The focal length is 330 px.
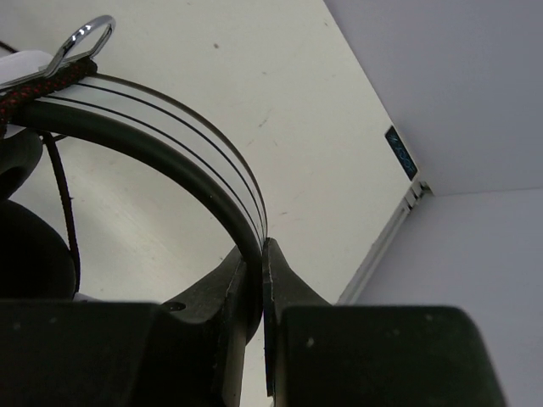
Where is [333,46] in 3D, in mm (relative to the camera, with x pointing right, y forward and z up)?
(98, 528, 260)

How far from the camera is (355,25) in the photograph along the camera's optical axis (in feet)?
1.72

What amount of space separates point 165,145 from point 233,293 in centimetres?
4.6

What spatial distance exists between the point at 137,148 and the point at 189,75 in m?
0.34

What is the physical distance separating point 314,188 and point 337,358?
18.59 inches

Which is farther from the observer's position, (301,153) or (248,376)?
(301,153)

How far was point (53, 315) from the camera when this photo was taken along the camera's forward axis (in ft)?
0.11

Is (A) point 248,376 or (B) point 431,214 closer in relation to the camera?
(A) point 248,376

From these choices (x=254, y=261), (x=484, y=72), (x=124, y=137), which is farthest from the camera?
(x=484, y=72)

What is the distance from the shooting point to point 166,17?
0.39m

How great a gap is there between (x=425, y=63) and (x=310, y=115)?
0.632 feet

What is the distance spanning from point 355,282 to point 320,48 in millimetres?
378

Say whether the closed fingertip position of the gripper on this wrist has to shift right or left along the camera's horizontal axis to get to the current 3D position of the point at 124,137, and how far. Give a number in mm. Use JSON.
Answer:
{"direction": "left", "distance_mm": 33}

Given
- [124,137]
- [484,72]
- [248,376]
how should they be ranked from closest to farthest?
[248,376], [124,137], [484,72]

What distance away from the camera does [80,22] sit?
337 millimetres

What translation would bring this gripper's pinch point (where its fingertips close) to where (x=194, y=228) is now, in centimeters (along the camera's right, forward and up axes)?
(-8.5, 24.6, -0.7)

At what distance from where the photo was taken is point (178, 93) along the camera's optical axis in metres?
0.39

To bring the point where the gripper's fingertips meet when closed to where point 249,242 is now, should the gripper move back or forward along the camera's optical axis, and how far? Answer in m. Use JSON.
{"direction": "back", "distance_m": 0.040}

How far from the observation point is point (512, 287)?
0.44m

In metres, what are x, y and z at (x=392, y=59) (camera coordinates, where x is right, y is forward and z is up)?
(0.193, 0.527, 0.238)

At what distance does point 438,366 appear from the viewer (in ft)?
0.10

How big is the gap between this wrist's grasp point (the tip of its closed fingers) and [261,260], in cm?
3.8

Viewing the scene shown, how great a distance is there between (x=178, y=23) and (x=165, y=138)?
1.200 feet

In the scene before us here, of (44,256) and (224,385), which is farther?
(44,256)

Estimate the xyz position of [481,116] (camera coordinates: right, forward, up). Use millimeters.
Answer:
(320, 502, 141)

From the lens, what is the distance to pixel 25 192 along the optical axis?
0.31 m

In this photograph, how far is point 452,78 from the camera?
488 millimetres
